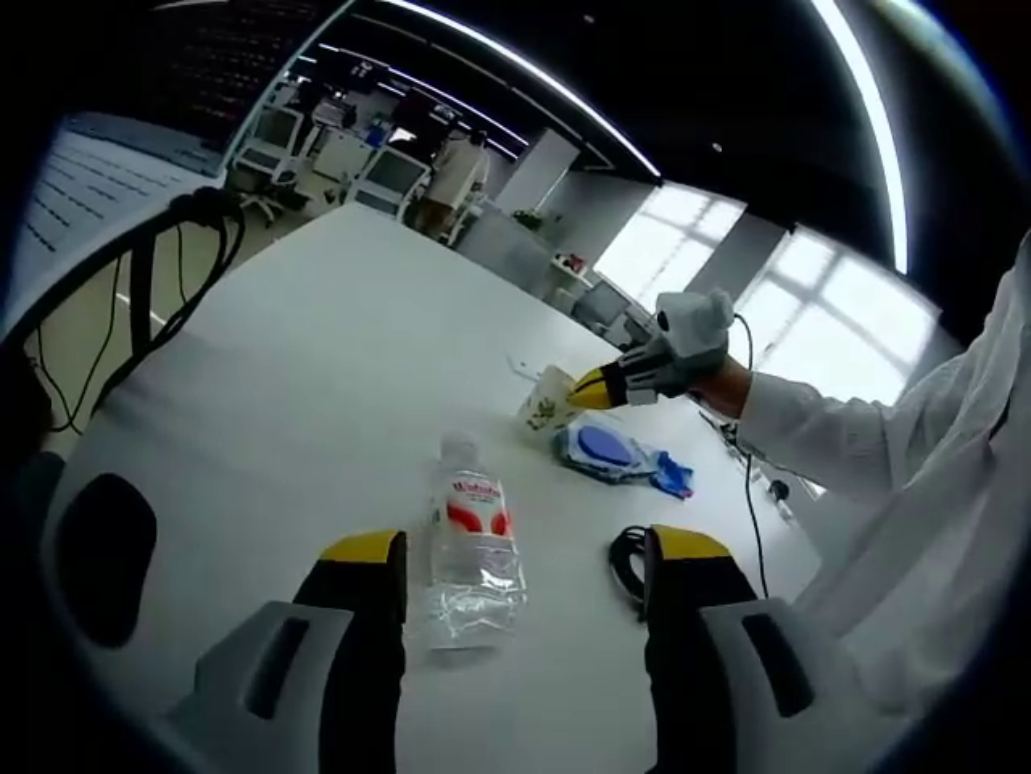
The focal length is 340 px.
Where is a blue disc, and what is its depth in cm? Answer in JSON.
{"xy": [600, 444], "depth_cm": 49.8}
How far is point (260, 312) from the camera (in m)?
0.276
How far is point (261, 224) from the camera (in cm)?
179.7
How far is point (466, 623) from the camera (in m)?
0.166
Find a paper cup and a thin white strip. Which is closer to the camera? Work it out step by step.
Paper cup: at (545, 411), depth: about 39.8 cm
Thin white strip: at (614, 133), depth: about 331.4 cm
Compare the depths: 39.8 < 331.4
Closer: paper cup
